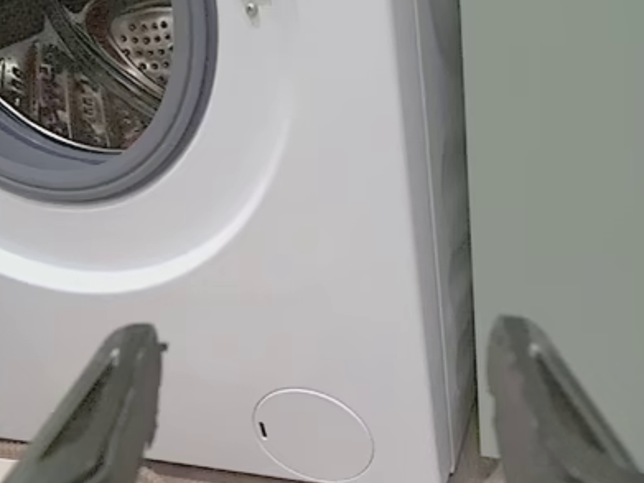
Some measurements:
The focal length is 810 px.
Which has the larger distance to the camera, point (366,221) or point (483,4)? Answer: Point (366,221).
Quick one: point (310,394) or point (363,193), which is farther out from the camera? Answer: Point (310,394).
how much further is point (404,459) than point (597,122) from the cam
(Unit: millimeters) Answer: About 199 mm.
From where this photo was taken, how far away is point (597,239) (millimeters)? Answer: About 540 mm.
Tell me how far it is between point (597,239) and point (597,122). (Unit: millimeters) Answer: About 86 mm.
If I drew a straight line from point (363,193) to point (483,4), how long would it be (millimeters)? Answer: About 156 mm.
